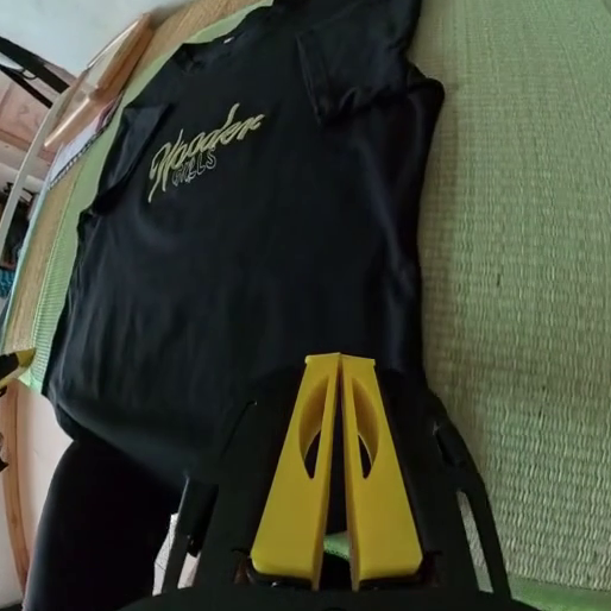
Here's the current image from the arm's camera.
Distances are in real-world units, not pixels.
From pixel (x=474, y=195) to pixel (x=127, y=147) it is 658 mm.
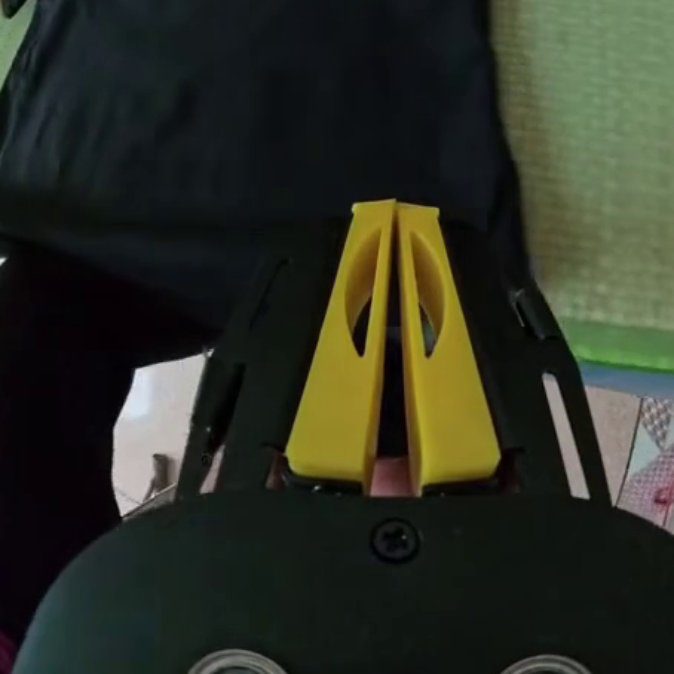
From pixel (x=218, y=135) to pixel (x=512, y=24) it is 250 mm.
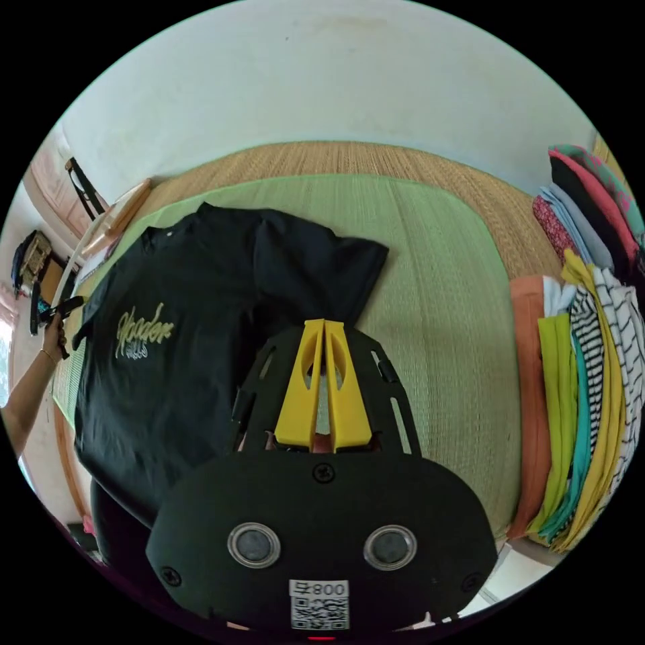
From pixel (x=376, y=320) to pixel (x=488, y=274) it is 272 mm.
